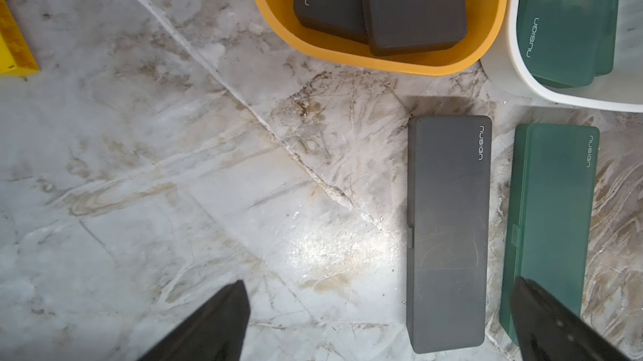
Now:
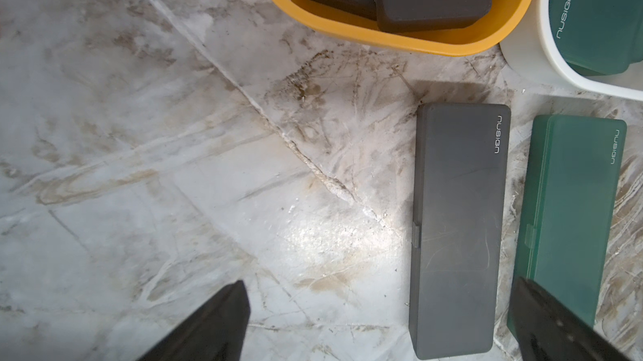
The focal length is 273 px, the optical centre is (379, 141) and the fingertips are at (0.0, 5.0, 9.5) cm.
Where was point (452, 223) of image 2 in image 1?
[442, 224]
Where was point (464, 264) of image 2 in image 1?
[454, 263]
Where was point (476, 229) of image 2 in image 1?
[464, 230]
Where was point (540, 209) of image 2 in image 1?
[523, 210]
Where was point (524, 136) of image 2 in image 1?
[508, 144]
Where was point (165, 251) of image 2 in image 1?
[182, 257]
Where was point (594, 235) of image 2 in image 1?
[575, 234]
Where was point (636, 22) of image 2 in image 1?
[597, 40]
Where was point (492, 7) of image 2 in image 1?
[468, 33]
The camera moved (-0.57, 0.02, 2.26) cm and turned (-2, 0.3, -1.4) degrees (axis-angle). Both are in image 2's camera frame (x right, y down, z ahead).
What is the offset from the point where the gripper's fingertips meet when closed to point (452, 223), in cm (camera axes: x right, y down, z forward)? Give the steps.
Same point in image 1: (442, 224)
Lens distortion: small
With the camera's turn undone = (442, 224) rotated by (2, -0.3, 1.4) degrees = (438, 215)
Shift in x = 438 − 452 = -14 px
Pixels from centre = 438 − 379 = 59 px
Depth = (focal length × move right − pixels from centre × move ahead) ÷ shift = (273 × (-0.57) − 59 × 2.26) ÷ (-14) = (-155.61 − 133.34) ÷ (-14) = -288.95 ÷ (-14) = 20.6 cm
Right of the camera ≈ 5.5 cm
Down from the camera ≈ 5.8 cm
From the fingertips = (right, down, depth) − fingertips = (5.5, 5.8, 20.6) − (0.0, 5.0, 9.5) = (5.5, 0.8, 11.1) cm
Between the fingers? no
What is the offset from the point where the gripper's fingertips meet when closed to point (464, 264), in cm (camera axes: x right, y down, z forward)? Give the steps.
Same point in image 1: (454, 263)
Lens distortion: small
With the camera's turn undone = (454, 263) rotated by (2, -0.3, 1.4) degrees = (449, 253)
Shift in x = 449 − 464 = -15 px
Pixels from centre = 449 − 379 = 70 px
Depth = (focal length × move right − pixels from centre × move ahead) ÷ shift = (273 × (-0.57) − 70 × 2.26) ÷ (-15) = (-155.61 − 158.2) ÷ (-15) = -313.81 ÷ (-15) = 20.9 cm
Right of the camera ≈ 6.5 cm
Down from the camera ≈ 8.8 cm
From the fingertips = (right, down, depth) − fingertips = (6.5, 8.8, 20.9) − (0.0, 5.0, 9.5) = (6.5, 3.8, 11.4) cm
Between the fingers? no
